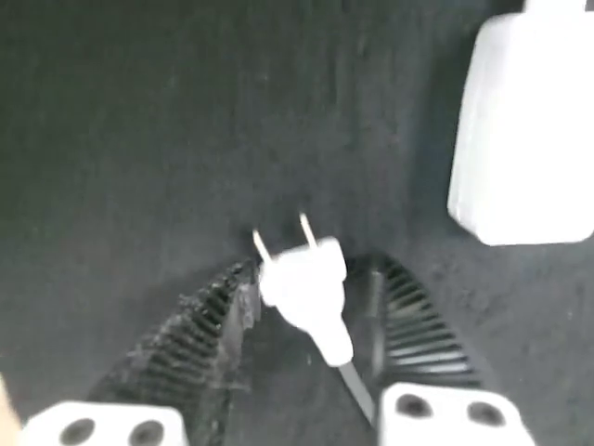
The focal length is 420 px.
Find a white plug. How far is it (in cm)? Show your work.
Pixel: (302, 279)
Opposite edges: (262, 297), (343, 287)
Apparent span = √((343 - 262)² + (297 - 287)²) = 82 px
True span ≈ 2.2 cm
Depth = focal length × true span / apparent span = 420 × 2.2 / 82 = 11.3 cm
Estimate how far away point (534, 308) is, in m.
0.139
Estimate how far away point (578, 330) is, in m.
0.146
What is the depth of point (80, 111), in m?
0.098
